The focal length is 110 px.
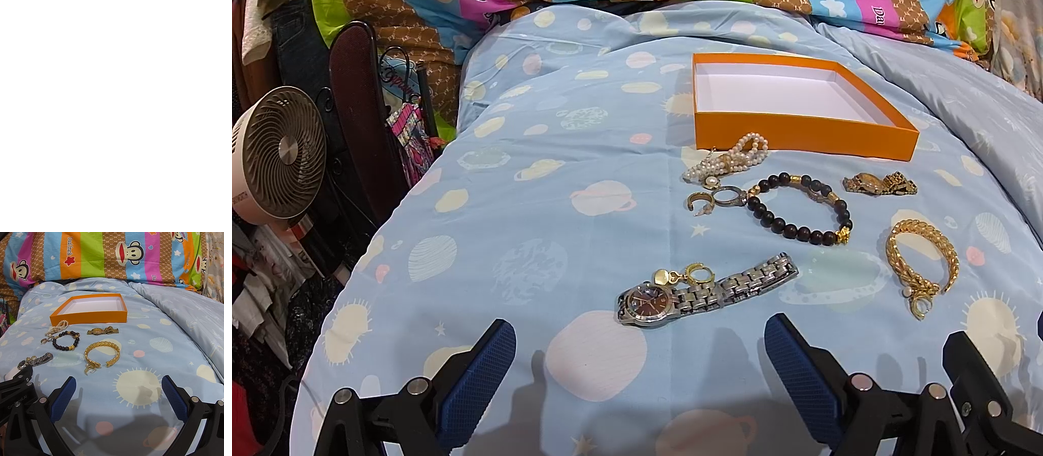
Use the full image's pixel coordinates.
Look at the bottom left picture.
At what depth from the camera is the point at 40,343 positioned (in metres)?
0.21

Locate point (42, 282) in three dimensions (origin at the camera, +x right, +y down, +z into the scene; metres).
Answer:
(-0.488, -0.430, 0.535)

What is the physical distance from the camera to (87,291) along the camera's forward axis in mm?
510

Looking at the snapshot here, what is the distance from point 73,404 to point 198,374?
0.20m

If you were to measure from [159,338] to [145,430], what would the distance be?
0.18 metres

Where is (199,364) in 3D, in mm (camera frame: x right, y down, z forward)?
(168, 38, 151)

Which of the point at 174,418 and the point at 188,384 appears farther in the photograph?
the point at 188,384

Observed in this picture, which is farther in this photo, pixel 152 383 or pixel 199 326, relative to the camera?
pixel 199 326

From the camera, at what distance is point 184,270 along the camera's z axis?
57.8 centimetres

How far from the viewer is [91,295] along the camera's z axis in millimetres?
399

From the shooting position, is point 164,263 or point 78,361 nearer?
point 78,361

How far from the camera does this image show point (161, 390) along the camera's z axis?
0.12m

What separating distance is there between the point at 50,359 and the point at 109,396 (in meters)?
0.13

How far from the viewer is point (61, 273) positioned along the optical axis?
0.51 m

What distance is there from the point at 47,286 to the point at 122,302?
0.57 m

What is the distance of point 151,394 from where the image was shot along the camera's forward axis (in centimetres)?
12.2

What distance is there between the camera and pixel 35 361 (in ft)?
0.54
